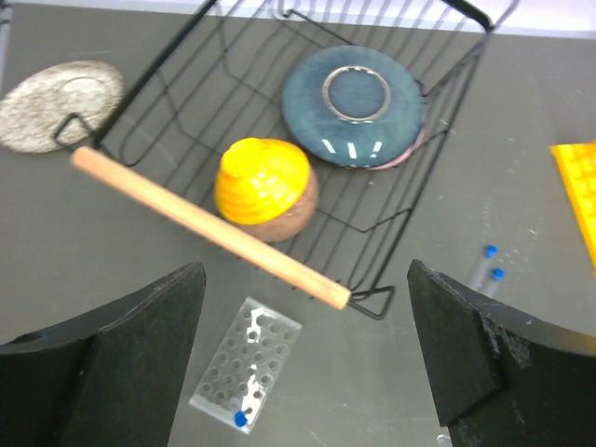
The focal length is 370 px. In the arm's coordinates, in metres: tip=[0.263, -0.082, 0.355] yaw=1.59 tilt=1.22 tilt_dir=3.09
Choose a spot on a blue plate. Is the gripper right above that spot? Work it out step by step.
Blue plate: at (352, 104)
Where the gripper would land: (260, 325)
Gap right in the image ≈ 0.112 m
Gap up in the image ≈ 0.296 m
Image right, in the arm's axes = (cos(yaw), sin(yaw)) = (cos(1.59), sin(1.59)) = (-0.019, 1.000)
Image up, in the arm's axes = (-sin(yaw), cos(yaw)) = (-1.000, -0.019)
Move = gap right × image right + gap up × image up = 0.112 × (-0.019, 1.000) + 0.296 × (-1.000, -0.019) = (-0.298, 0.106) m
New position = tip + move = (0.263, -0.082) + (-0.298, 0.106) = (-0.035, 0.024) m
Length of the move = √((-0.298)² + 0.106²) = 0.316 m
Lined up (within 0.02 m)? 0.316 ≥ 0.02, so no
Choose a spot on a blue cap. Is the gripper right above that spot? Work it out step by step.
Blue cap: at (240, 419)
Where the gripper would land: (260, 325)
Gap right in the image ≈ -0.018 m
Gap up in the image ≈ -0.093 m
Image right, in the arm's axes = (cos(yaw), sin(yaw)) = (cos(1.59), sin(1.59)) = (-0.019, 1.000)
Image up, in the arm's axes = (-sin(yaw), cos(yaw)) = (-1.000, -0.019)
Move = gap right × image right + gap up × image up = -0.018 × (-0.019, 1.000) + (-0.093) × (-1.000, -0.019) = (0.093, -0.016) m
New position = tip + move = (0.263, -0.082) + (0.093, -0.016) = (0.356, -0.098) m
Length of the move = √(0.093² + (-0.016)²) = 0.094 m
Lined up (within 0.02 m)? 0.094 ≥ 0.02, so no
